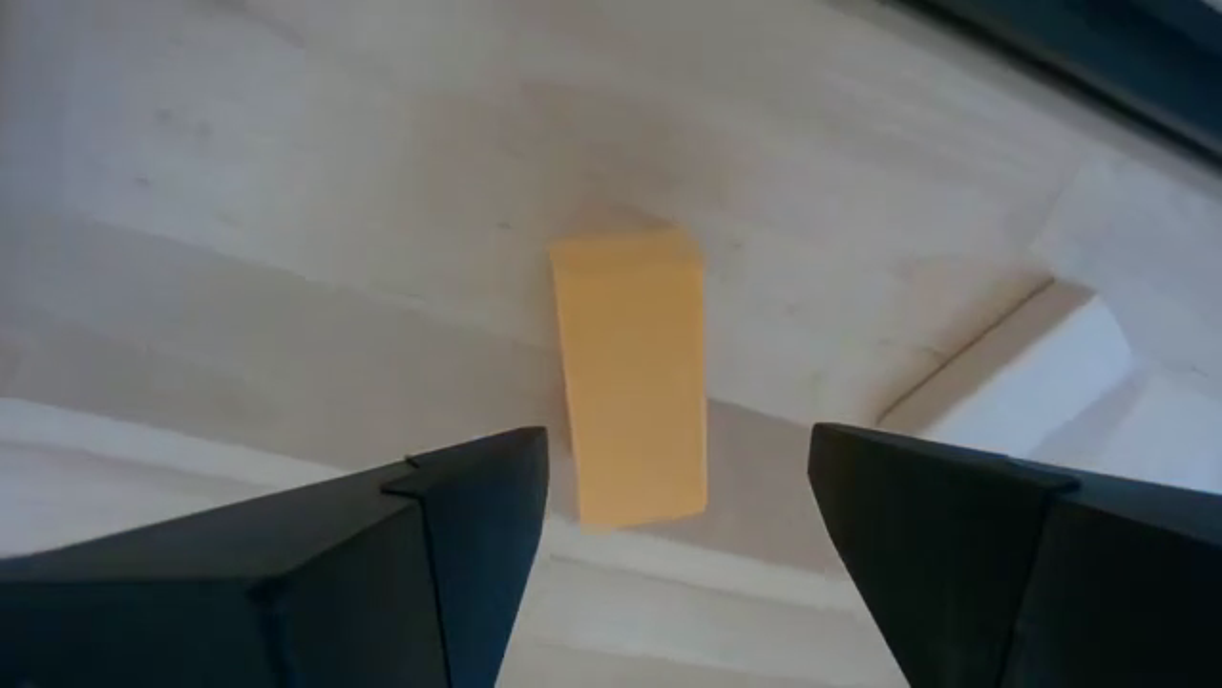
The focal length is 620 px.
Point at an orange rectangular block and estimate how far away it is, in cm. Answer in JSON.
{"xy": [631, 274], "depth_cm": 12.0}
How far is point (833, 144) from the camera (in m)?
0.14
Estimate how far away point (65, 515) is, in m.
0.14
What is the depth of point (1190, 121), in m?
0.15
